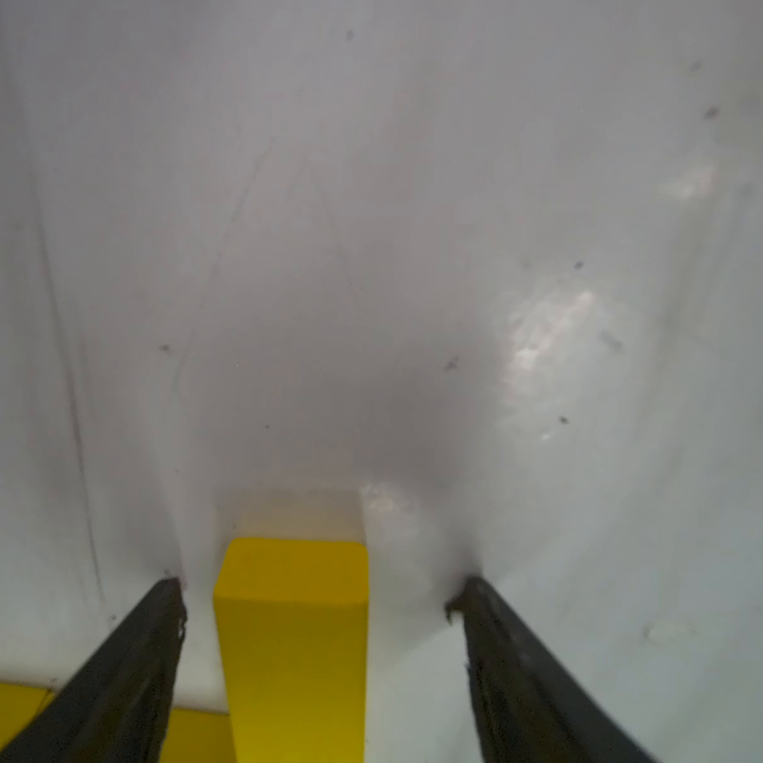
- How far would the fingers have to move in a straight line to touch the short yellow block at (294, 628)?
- 1.9 centimetres
